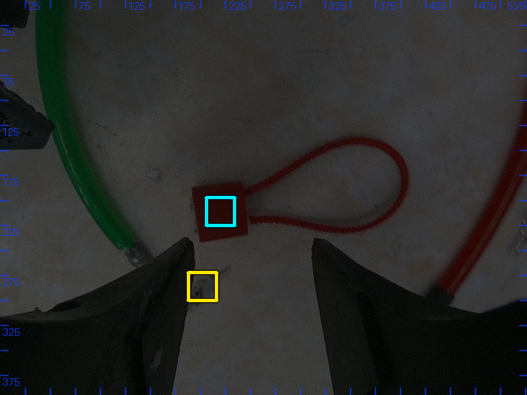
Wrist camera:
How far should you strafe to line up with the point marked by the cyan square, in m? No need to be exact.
Left: 0.02 metres
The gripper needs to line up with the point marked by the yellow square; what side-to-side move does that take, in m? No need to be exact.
Left: 0.04 metres
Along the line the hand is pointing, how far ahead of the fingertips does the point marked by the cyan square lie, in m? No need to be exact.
~0.04 metres
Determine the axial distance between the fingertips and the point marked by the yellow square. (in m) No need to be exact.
~0.02 metres
